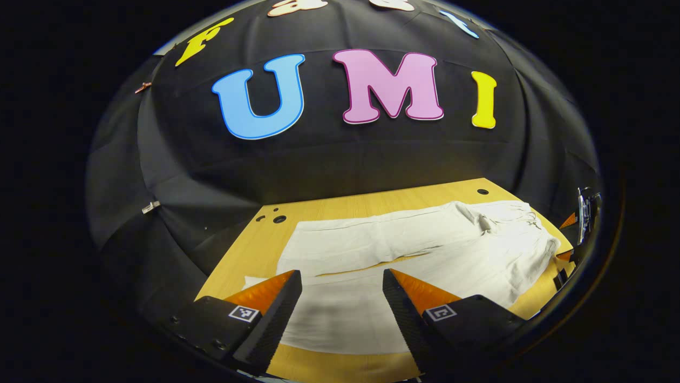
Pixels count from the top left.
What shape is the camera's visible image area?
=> Roughly round, like an oval.
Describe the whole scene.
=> A fisheye view shows a light wooden table with a rumpled whitish cloth spread over it. Two black and orange gripper jaws extend in from the bottom of the picture. Behind the table hangs dark fabric decorated with large blue, pink and yellow letters, including "UMI".
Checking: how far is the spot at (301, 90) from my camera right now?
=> About 42.7 cm
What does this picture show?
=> A gripper's two jaws reach over a wooden table with a pale cloth on it, in front of a black backdrop with colourful letters.
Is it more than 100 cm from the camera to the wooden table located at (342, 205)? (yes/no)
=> No
